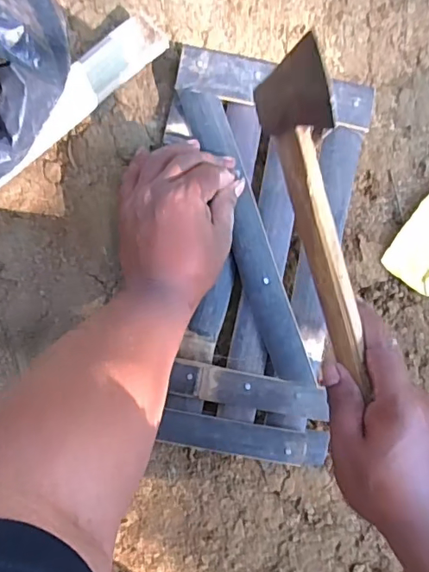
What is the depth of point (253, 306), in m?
0.431
